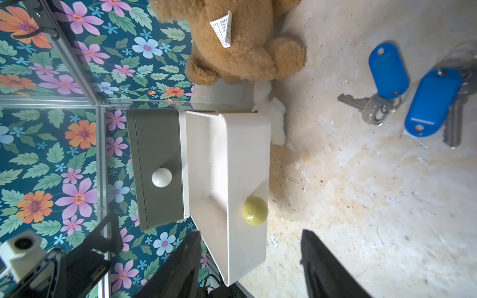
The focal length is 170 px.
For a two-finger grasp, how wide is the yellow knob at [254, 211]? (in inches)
1.1in.
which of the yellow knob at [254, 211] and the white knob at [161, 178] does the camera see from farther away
The white knob.
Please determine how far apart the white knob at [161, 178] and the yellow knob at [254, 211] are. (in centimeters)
16.9cm.
